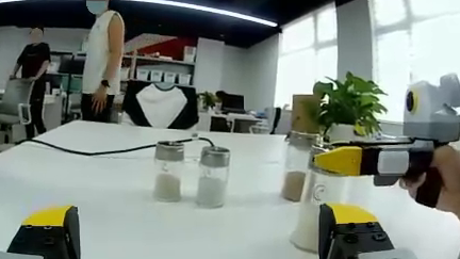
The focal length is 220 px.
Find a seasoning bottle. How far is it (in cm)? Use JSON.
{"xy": [213, 165], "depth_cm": 31.6}
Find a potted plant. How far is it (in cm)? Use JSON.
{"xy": [350, 106], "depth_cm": 79.0}
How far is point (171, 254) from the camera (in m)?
0.20
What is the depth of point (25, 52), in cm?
218.0
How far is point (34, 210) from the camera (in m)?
0.21
